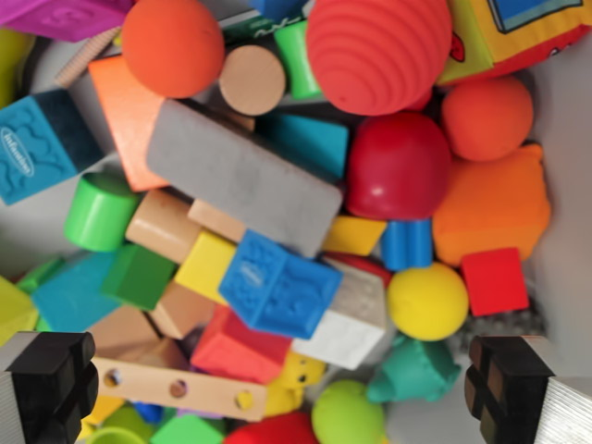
1. What is the camera-relative position of the green cylinder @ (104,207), in centimetres, with the axes x right, y down, z forward?
-13.8, -1.1, 32.7
